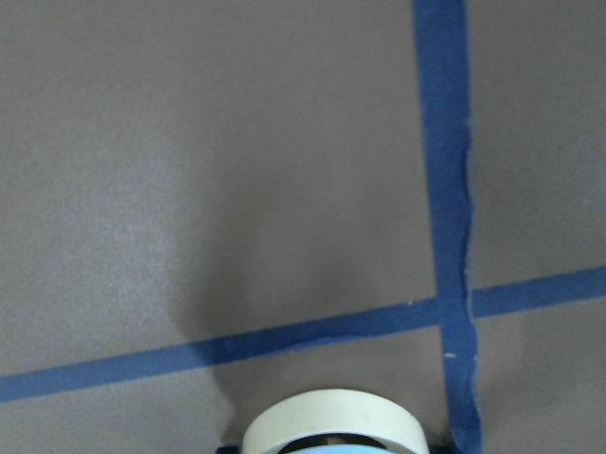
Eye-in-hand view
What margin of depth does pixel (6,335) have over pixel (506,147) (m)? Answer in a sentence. Pixel (6,335) is more remote from the camera than pixel (506,147) by 0.027m.
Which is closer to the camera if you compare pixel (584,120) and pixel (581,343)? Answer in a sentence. Between pixel (584,120) and pixel (581,343), the one that comes first in depth is pixel (584,120).
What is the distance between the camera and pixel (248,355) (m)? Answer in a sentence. The range from the camera to pixel (248,355) is 0.129m.
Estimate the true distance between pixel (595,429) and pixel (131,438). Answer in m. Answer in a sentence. Pixel (595,429) and pixel (131,438) sit about 0.156m from each other.
